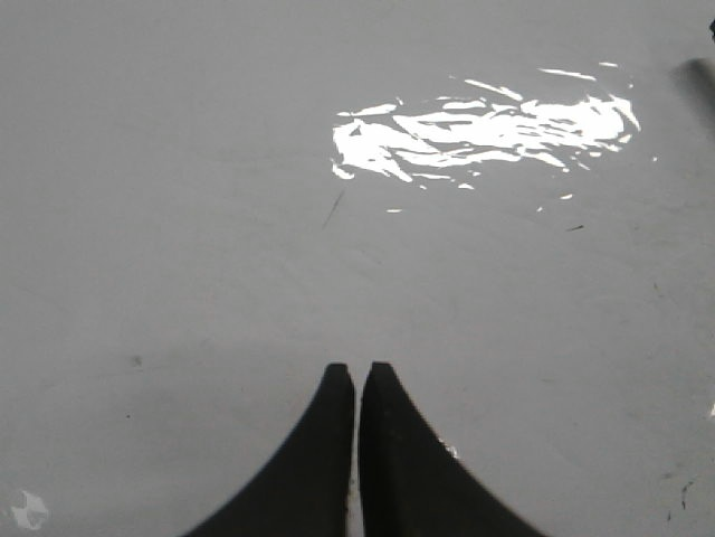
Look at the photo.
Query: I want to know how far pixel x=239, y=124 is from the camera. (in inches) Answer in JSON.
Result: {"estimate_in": 8.4}
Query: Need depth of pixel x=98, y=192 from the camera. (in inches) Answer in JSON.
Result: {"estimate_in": 7.9}
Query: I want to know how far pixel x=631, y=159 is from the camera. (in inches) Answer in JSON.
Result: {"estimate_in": 8.6}
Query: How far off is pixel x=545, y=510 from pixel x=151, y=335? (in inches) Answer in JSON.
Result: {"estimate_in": 5.4}
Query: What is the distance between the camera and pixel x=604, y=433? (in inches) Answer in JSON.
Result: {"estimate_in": 7.1}
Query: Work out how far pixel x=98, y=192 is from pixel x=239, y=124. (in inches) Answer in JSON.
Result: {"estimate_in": 2.2}
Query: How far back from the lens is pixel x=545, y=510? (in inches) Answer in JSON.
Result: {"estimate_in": 6.8}
